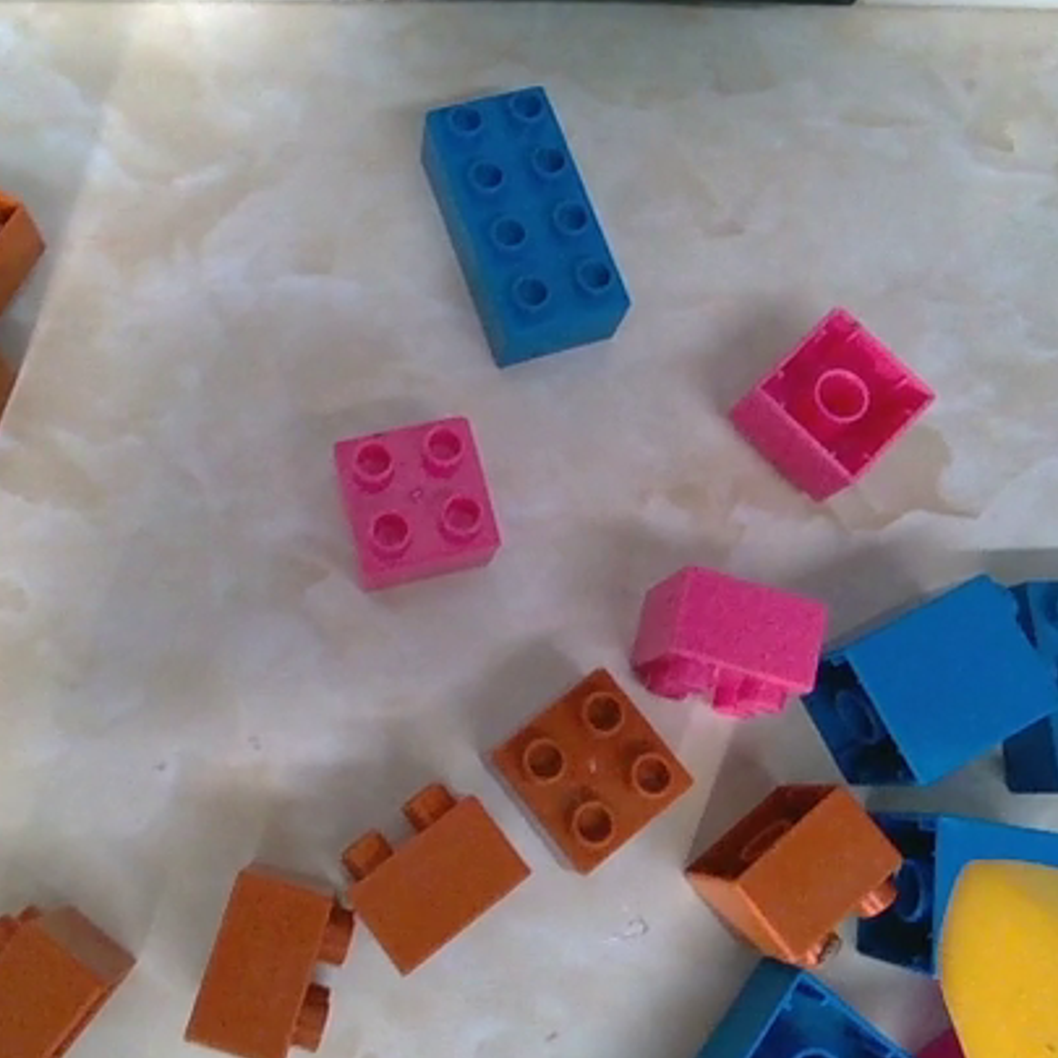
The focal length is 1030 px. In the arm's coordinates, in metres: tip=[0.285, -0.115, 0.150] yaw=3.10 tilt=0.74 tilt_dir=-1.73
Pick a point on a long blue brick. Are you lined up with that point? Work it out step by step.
Long blue brick: at (531, 249)
Where the gripper would land, going straight down: (367, 867)
Gap right in the image ≈ 0.036 m
Gap up in the image ≈ 0.141 m
Image right, in the arm's axes = (cos(yaw), sin(yaw)) = (cos(3.10), sin(3.10)) = (-0.999, 0.042)
Image up, in the arm's axes = (-sin(yaw), cos(yaw)) = (-0.042, -0.999)
Move = gap right × image right + gap up × image up = 0.036 × (-0.999, 0.042) + 0.141 × (-0.042, -0.999) = (-0.042, -0.139) m
Goal = tip + move = (0.285, -0.115) + (-0.042, -0.139) = (0.243, -0.254) m
Length of the move = √((-0.042)² + (-0.139)²) = 0.145 m
Lined up (within 0.02 m)? 0.145 ≥ 0.02, so no
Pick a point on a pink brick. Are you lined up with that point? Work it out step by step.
Pink brick: at (416, 487)
Where the gripper would land, going straight down: (367, 867)
Gap right in the image ≈ 0.010 m
Gap up in the image ≈ 0.080 m
Image right, in the arm's axes = (cos(yaw), sin(yaw)) = (cos(3.10), sin(3.10)) = (-0.999, 0.042)
Image up, in the arm's axes = (-sin(yaw), cos(yaw)) = (-0.042, -0.999)
Move = gap right × image right + gap up × image up = 0.010 × (-0.999, 0.042) + 0.080 × (-0.042, -0.999) = (-0.013, -0.080) m
Goal = tip + move = (0.285, -0.115) + (-0.013, -0.080) = (0.272, -0.195) m
Length of the move = √((-0.013)² + (-0.080)²) = 0.081 m
Lined up (within 0.02 m)? 0.081 ≥ 0.02, so no
